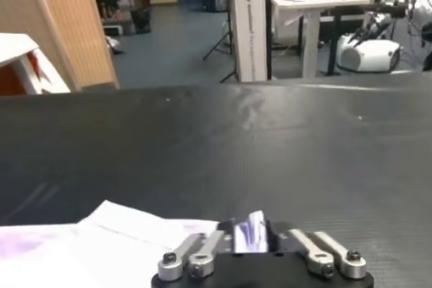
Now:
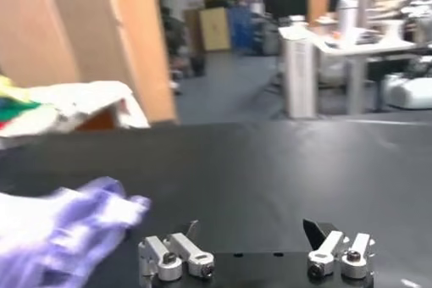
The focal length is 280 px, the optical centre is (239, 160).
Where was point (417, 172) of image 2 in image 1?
[285, 177]
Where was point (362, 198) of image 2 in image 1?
[227, 208]
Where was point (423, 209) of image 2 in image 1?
[283, 219]
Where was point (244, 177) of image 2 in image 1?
[108, 184]
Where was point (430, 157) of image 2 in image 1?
[300, 160]
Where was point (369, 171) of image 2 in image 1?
[241, 176]
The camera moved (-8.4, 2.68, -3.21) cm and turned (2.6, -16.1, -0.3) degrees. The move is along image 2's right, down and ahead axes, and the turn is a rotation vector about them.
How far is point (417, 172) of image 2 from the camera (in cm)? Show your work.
Match in image 1: (285, 177)
Lens distortion: small
With the camera's turn undone = (285, 177) rotated by (-2.6, 16.1, 0.3) degrees = (372, 193)
Parallax in x = 372 − 417 = -45 px
Pixels from centre = 372 − 239 = 133 px
Depth = (focal length × move right − pixels from centre × move ahead) ÷ parallax = (280 × (-8.4) − 133 × (-3.21)) ÷ (-45) = (-2352 − (-426.93)) ÷ (-45) = -1925.07 ÷ (-45) = 42.8 cm
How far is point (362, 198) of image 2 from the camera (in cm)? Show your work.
Match in image 1: (227, 208)
Lens distortion: small
With the camera's turn undone = (227, 208) rotated by (-2.6, 16.1, 0.3) degrees = (307, 223)
Parallax in x = 307 − 362 = -55 px
Pixels from centre = 307 − 239 = 68 px
Depth = (focal length × move right − pixels from centre × move ahead) ÷ parallax = (280 × (-8.4) − 68 × (-3.21)) ÷ (-55) = (-2352 − (-218.28)) ÷ (-55) = -2133.72 ÷ (-55) = 38.8 cm
